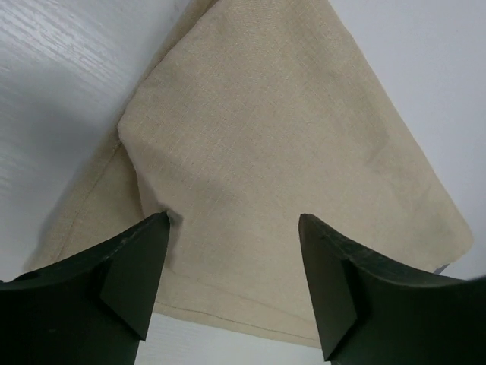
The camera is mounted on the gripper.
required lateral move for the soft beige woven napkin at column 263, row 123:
Right.
